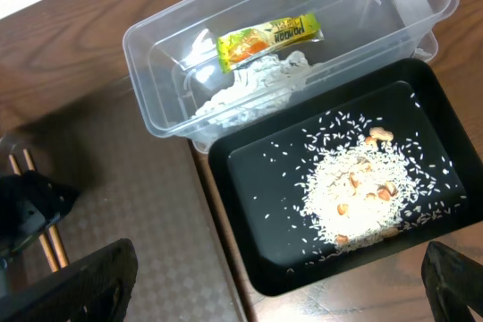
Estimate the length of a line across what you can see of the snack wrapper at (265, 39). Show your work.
Physical span ≈ 13.5 cm
Opposite edges: (218, 56), (318, 21)
Span in pixels = √((318 - 218)² + (56 - 21)²) = 106 px
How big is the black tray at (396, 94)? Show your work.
Physical span ≈ 27.6 cm
Opposite edges: (229, 220), (463, 131)
Span in pixels = √((463 - 229)² + (220 - 131)²) = 250 px
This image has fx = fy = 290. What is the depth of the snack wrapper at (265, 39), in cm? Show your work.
Distance from the camera = focal length × physical span / span in pixels = 290 × 13.5 / 106 = 36.9 cm
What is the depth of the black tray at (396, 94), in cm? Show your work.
Distance from the camera = focal length × physical span / span in pixels = 290 × 27.6 / 250 = 32.0 cm
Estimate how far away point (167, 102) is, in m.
0.33
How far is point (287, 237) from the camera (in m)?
0.35
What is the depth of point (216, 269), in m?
0.36
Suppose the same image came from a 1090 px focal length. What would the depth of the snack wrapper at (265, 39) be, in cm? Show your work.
Distance from the camera = focal length × physical span / span in pixels = 1090 × 13.5 / 106 = 138.8 cm
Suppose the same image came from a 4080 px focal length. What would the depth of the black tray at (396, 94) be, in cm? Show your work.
Distance from the camera = focal length × physical span / span in pixels = 4080 × 27.6 / 250 = 450.4 cm
